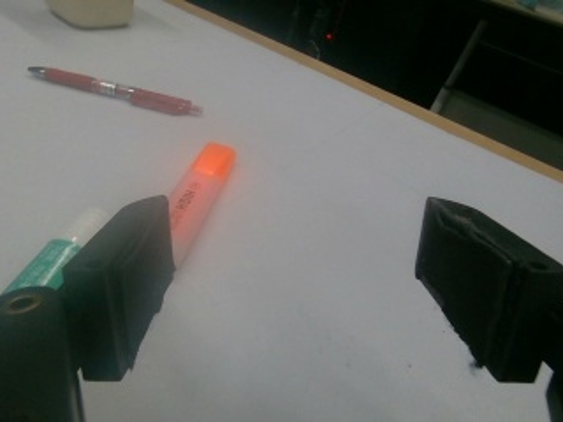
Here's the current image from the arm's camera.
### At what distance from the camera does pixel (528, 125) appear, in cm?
150.5 cm

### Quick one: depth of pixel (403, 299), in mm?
224 mm

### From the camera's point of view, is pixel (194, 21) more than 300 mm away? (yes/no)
Yes

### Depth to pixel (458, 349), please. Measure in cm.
20.6 cm

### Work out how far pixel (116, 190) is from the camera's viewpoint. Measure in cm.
23.3 cm

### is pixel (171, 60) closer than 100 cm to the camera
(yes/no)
Yes

